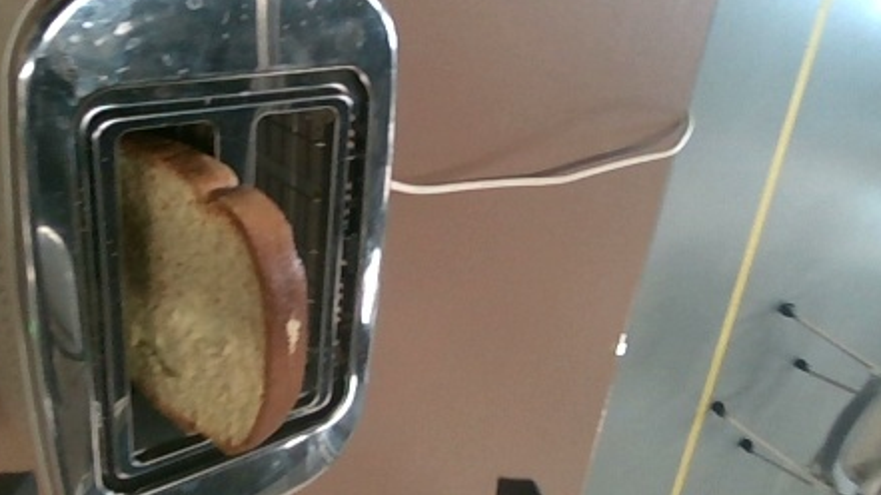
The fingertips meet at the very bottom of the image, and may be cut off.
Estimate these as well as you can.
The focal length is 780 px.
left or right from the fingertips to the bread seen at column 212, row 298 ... left
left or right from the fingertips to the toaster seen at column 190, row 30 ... left
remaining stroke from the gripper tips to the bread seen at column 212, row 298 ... 0.107 meters
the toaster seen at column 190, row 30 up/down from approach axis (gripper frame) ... 0.109 meters up
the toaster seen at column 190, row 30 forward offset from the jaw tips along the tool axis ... 0.106 meters
